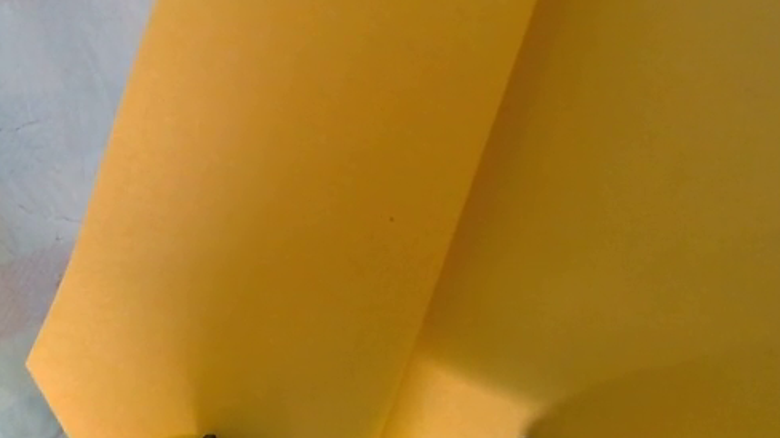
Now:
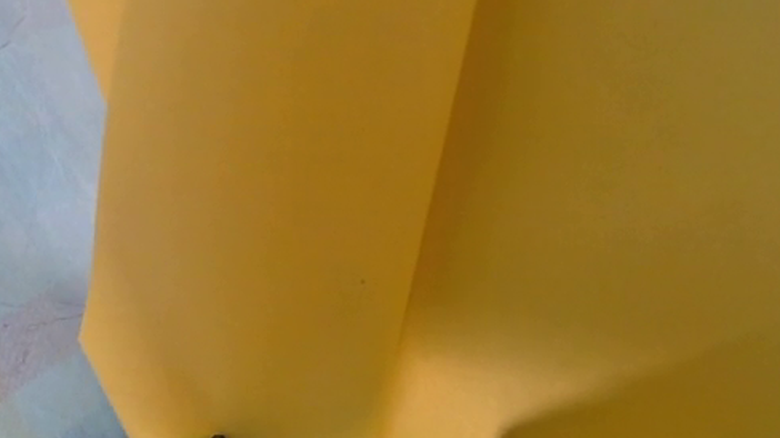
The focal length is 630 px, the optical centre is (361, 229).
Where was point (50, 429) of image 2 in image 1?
hidden
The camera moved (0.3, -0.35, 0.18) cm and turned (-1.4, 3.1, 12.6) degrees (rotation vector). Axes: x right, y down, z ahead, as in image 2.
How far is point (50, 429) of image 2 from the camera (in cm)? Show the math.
Same point in image 1: hidden, so can't triangulate
Depth ≈ 19.0 cm
